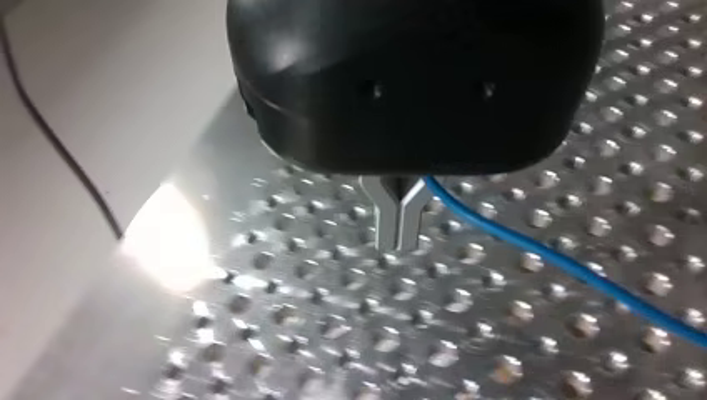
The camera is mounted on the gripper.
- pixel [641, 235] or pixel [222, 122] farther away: pixel [222, 122]
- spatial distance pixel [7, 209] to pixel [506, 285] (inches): 10
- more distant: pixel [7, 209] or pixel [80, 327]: pixel [7, 209]
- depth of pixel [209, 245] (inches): 9
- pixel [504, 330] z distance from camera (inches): 7
